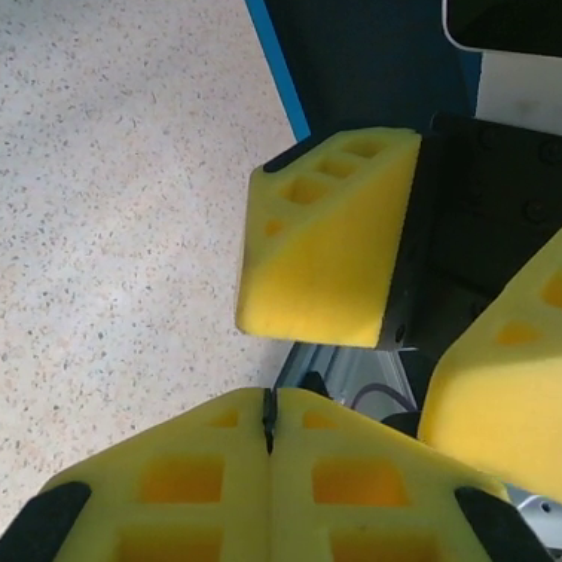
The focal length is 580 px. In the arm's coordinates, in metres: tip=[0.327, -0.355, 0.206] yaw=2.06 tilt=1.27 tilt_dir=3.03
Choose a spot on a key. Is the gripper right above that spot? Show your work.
Key: at (266, 421)
Spot straight below the gripper: (270, 421)
Error right in the picture ~ -0.015 m
Error up in the picture ~ -0.001 m
Picture right, in the arm's axes = (cos(yaw), sin(yaw)) = (cos(2.06), sin(2.06)) = (-0.470, 0.883)
Picture up, in the arm's axes = (-sin(yaw), cos(yaw)) = (-0.883, -0.470)
Move = error right * picture right + error up * picture up = -0.015 * (-0.470, 0.883) + (-0.001) * (-0.883, -0.470) = (0.008, -0.013) m
Target = tip + move = (0.327, -0.355) + (0.008, -0.013) = (0.335, -0.368) m
Length of the move = sqrt(0.008**2 + (-0.013)**2) = 0.015 m
Lined up (within 0.02 m)? 0.015 < 0.02, so yes
